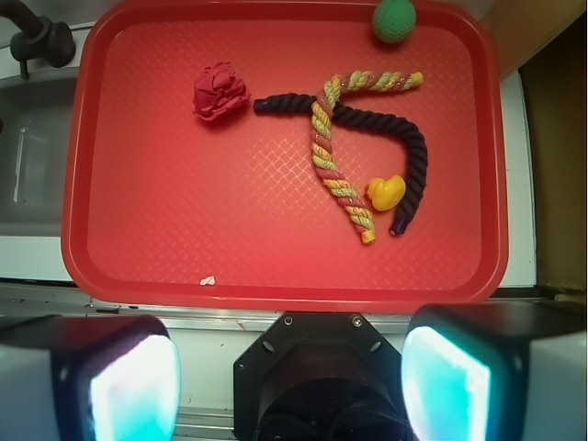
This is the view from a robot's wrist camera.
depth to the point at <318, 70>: 29 cm
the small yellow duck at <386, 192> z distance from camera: 27 cm
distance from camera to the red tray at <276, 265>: 28 cm
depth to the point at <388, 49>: 29 cm
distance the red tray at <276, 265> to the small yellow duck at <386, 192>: 12 cm
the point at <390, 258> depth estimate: 28 cm
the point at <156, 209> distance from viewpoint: 29 cm
